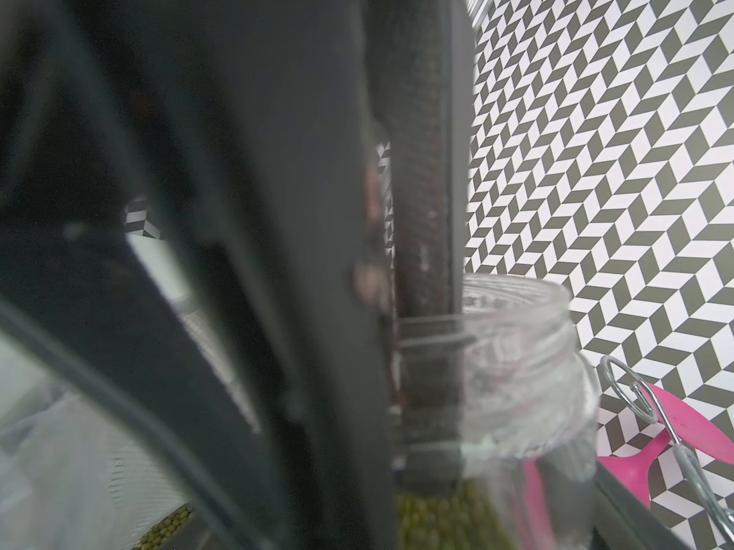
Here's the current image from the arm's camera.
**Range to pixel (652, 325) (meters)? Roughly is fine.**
Roughly 0.29 m.

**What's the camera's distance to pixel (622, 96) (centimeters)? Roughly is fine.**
Roughly 36 cm.

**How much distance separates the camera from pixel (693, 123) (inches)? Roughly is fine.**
Roughly 12 in.

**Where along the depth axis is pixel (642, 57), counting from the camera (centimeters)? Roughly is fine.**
Roughly 35 cm.

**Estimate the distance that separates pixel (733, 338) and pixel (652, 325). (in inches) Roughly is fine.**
Roughly 2 in.

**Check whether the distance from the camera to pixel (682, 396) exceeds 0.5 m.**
No.

